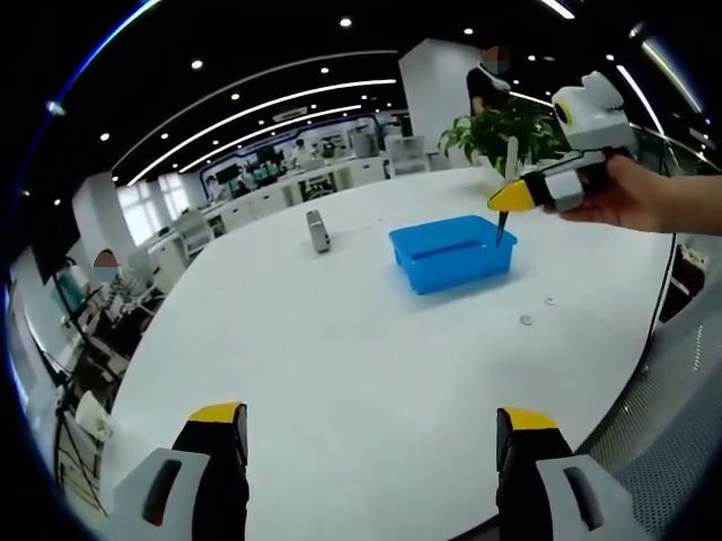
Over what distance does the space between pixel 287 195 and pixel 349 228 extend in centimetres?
240.8

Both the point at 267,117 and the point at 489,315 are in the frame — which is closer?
the point at 489,315

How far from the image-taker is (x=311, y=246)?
0.535 meters

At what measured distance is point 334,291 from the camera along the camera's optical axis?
0.362m

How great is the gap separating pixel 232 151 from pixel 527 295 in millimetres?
6089

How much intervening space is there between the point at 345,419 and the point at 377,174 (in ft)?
9.028

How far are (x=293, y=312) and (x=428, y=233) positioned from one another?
24.9 cm

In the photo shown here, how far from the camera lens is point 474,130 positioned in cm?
54.6

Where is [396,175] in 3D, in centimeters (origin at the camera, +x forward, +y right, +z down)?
(260.9, 27.1, -142.0)

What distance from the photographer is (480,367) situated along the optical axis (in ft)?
0.679

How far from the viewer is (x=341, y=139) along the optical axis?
14.565 feet

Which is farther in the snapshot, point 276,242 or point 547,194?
point 276,242

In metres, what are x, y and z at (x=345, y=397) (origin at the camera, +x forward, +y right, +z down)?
(0.212, -0.027, 0.100)

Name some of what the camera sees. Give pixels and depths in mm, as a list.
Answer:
- table (340, 361): 250 mm
- blue container (451, 257): 287 mm

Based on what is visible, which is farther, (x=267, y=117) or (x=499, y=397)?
(x=267, y=117)

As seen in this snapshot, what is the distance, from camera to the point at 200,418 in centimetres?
6.7

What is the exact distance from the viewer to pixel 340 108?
4.111 metres

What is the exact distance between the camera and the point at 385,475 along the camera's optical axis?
5.72 inches
